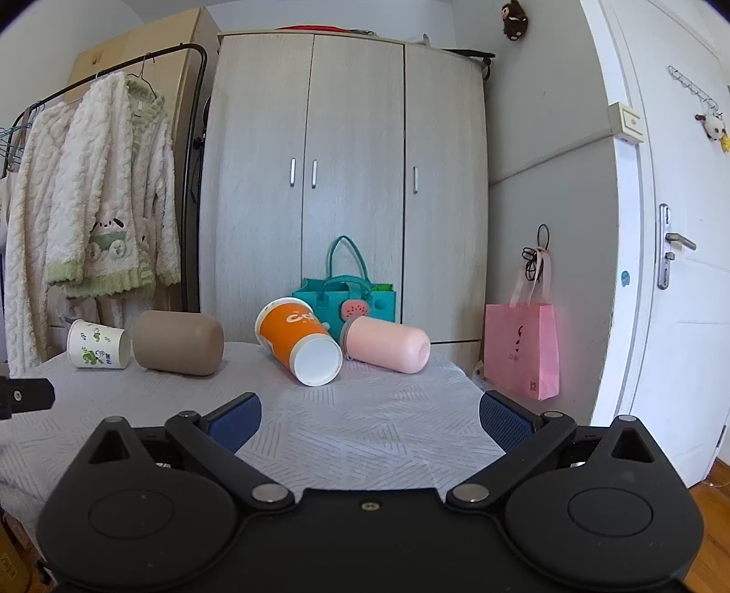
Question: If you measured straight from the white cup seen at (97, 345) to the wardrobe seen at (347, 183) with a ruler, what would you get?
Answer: approx. 36.9 in

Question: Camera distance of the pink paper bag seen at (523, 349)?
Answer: approx. 35.6 in

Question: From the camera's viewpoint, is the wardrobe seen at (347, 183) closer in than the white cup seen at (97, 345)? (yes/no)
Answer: no

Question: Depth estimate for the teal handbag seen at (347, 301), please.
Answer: approx. 36.7 in

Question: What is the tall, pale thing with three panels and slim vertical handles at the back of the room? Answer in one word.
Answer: Wardrobe

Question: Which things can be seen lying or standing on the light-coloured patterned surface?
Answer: There is a white cup with a green print, a brown rounded cylinder, an orange and white cup, a pink rounded cylinder and a teal bag.

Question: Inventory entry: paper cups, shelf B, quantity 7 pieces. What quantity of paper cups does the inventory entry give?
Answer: The entry gives a quantity of 7 pieces.

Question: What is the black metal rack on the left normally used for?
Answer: It is normally used for hanging up clothes.

